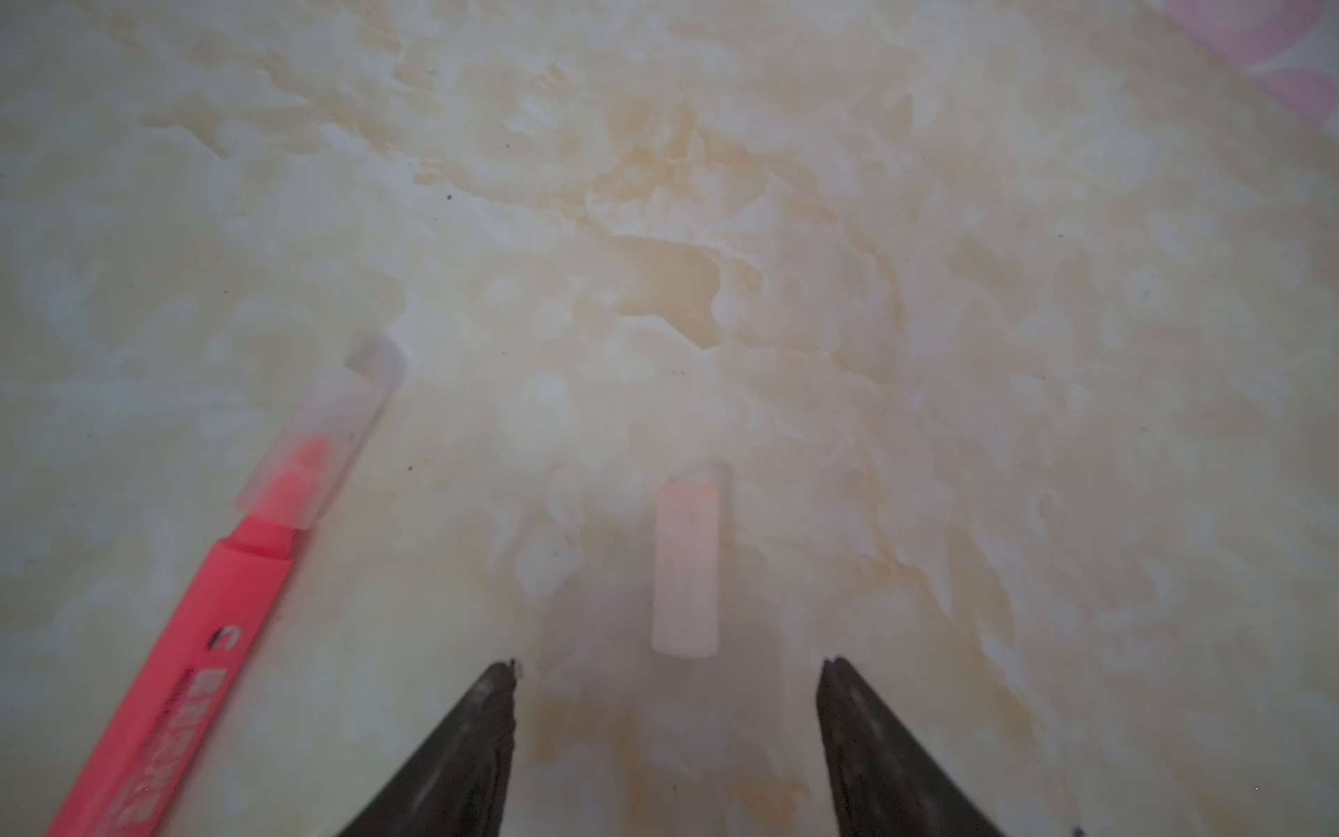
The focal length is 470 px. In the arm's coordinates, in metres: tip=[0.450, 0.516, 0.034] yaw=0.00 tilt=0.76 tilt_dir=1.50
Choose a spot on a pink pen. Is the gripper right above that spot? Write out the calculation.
Pink pen: pixel (118, 800)
Going straight down, the gripper lands at: (654, 668)
Offset right in the image ~ -0.104 m
Offset up in the image ~ -0.018 m
Image right, in the arm's axes = (cos(yaw), sin(yaw)) = (cos(0.00), sin(0.00)) = (1.000, 0.000)
Image up, in the arm's axes = (-sin(yaw), cos(yaw)) = (0.000, 1.000)
Move = offset right * image right + offset up * image up = -0.104 * (1.000, 0.000) + (-0.018) * (0.000, 1.000) = (-0.104, -0.018) m
New position = tip + move = (0.450, 0.516) + (-0.104, -0.018) = (0.346, 0.498) m
Length of the move = sqrt((-0.104)**2 + (-0.018)**2) = 0.106 m
Lined up (within 0.02 m)? 0.106 >= 0.02, so no
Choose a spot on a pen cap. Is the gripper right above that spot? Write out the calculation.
Pen cap: pixel (300, 475)
Going straight down, the gripper lands at: (654, 668)
Offset right in the image ~ -0.084 m
Offset up in the image ~ 0.042 m
Image right, in the arm's axes = (cos(yaw), sin(yaw)) = (cos(0.00), sin(0.00)) = (1.000, 0.000)
Image up, in the arm's axes = (-sin(yaw), cos(yaw)) = (0.000, 1.000)
Move = offset right * image right + offset up * image up = -0.084 * (1.000, 0.000) + 0.042 * (0.000, 1.000) = (-0.084, 0.042) m
New position = tip + move = (0.450, 0.516) + (-0.084, 0.042) = (0.366, 0.558) m
Length of the move = sqrt((-0.084)**2 + 0.042**2) = 0.094 m
Lined up (within 0.02 m)? 0.094 >= 0.02, so no
